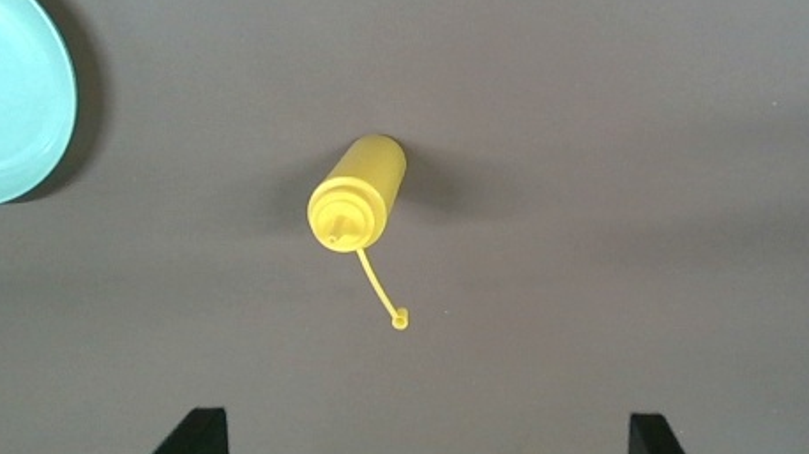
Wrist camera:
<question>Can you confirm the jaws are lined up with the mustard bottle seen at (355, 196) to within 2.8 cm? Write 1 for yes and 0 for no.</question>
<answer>0</answer>
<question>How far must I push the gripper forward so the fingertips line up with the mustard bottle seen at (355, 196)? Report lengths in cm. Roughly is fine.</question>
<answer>Roughly 24 cm.</answer>
